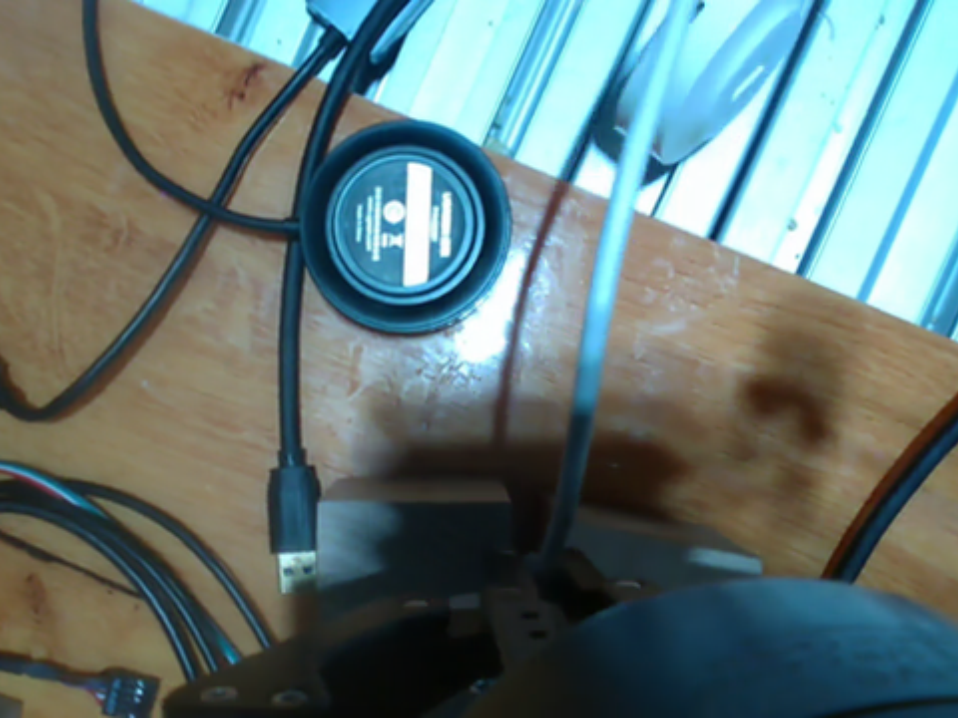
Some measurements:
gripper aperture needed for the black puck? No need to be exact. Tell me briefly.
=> Close to 58 millimeters.
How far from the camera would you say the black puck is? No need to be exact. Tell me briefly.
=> 251 millimeters or so.
